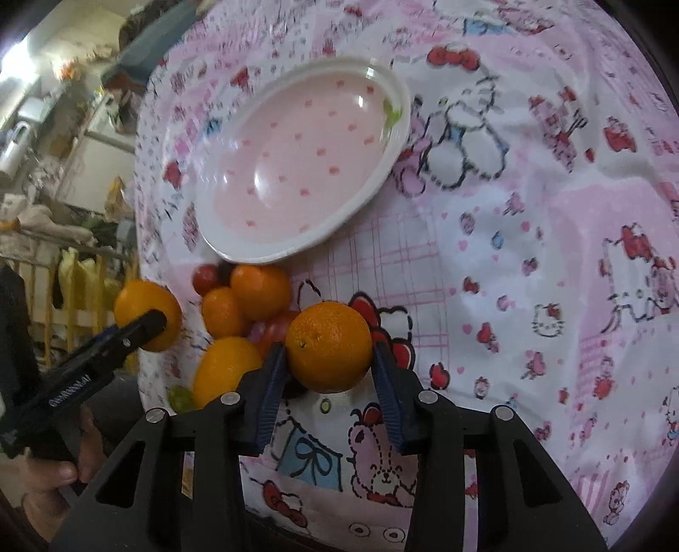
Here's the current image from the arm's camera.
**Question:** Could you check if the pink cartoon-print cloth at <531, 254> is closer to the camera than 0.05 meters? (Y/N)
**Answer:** N.

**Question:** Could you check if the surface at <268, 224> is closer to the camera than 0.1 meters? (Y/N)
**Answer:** N.

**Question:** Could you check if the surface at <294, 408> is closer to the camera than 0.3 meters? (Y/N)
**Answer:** Y.

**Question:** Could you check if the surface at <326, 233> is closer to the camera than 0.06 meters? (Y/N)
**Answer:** N.

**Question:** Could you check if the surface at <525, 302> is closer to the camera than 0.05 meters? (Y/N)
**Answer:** N.

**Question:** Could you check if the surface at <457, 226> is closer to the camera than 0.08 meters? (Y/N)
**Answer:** N.

